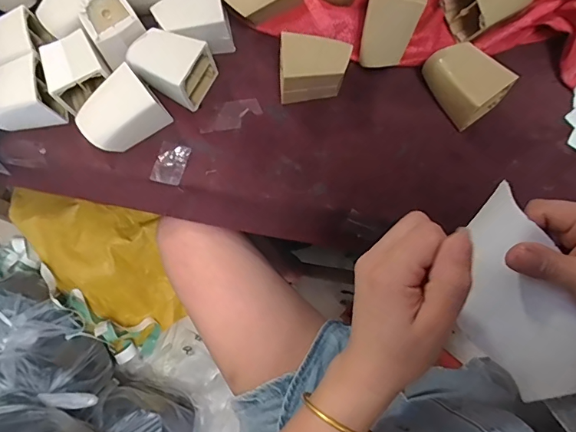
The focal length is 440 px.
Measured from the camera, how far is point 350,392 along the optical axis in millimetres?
277

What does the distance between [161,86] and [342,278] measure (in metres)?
0.646

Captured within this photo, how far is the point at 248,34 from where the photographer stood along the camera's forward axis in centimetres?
50.1

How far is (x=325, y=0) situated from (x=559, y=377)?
421 mm

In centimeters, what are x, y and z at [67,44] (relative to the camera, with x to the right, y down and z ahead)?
(-23.0, -17.8, 45.2)

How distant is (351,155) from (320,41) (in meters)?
0.123

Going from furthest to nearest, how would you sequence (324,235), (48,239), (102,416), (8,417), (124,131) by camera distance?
(48,239)
(102,416)
(8,417)
(324,235)
(124,131)

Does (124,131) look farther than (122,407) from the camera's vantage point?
No

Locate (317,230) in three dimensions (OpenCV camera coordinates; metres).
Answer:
(0.034, 0.016, 0.491)

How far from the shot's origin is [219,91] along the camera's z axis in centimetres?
49.6

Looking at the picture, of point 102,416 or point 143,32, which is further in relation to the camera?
point 102,416

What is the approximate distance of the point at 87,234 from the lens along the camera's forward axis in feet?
3.270

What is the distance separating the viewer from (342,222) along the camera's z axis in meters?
0.466

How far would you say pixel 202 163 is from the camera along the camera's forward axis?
0.473 metres

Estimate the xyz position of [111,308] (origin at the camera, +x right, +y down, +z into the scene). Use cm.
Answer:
(-42.4, 22.3, 104.8)

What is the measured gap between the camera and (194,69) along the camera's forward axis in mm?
456

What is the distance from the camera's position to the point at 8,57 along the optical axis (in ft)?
1.461

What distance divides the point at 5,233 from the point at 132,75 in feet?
3.114

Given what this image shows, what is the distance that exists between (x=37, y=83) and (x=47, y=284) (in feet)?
2.265

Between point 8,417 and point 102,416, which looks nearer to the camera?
point 8,417

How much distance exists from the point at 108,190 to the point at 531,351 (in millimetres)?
444

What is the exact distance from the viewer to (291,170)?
468 mm

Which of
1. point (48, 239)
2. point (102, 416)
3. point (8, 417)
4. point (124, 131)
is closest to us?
point (124, 131)
